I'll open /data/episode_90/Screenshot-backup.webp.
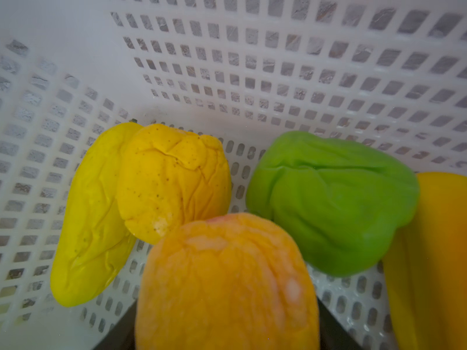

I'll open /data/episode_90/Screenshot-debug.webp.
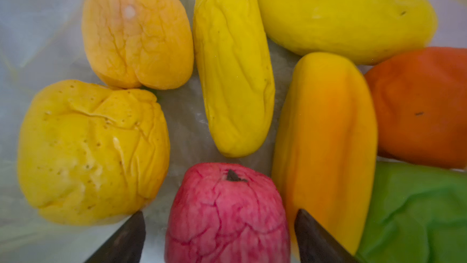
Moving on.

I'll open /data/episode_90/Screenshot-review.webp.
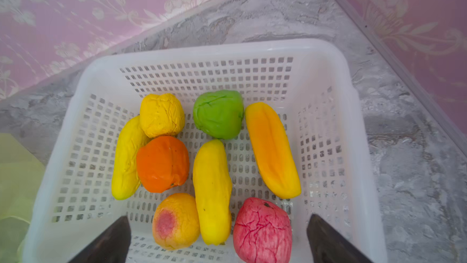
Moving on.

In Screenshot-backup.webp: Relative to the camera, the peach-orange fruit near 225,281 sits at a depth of 0.057 meters.
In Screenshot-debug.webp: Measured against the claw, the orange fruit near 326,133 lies right.
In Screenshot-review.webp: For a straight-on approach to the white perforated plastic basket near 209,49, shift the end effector 0.007 meters to the left and 0.062 meters up.
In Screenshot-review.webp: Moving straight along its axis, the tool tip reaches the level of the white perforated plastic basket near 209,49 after 0.183 meters.
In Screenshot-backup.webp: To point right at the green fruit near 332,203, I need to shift 0.044 meters to the right and 0.041 meters up.
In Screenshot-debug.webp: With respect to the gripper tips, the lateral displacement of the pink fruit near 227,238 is 0.004 meters to the right.
